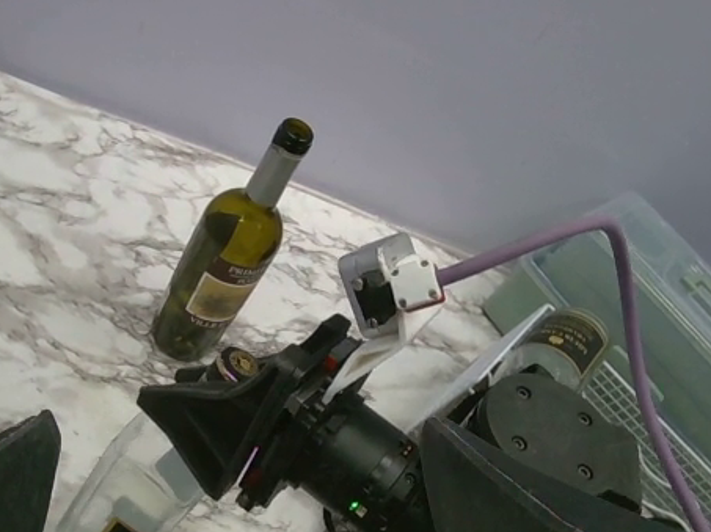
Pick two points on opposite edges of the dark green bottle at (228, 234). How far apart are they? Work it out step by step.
Actual size ≈ 7.1 cm
Endpoints: (200, 220), (272, 258)
Size in the image = sqrt((272 - 200)^2 + (258 - 220)^2) = 81 px
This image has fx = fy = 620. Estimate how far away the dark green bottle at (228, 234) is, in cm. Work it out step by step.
Distance = focal length * actual size / size in the image = 620 * 7.1 / 81 = 54.3 cm
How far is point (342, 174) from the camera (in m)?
0.907
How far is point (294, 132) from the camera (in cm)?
45.7
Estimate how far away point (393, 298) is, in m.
0.270
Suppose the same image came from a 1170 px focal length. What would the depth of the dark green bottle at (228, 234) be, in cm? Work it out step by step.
Distance = focal length * actual size / size in the image = 1170 * 7.1 / 81 = 102.6 cm
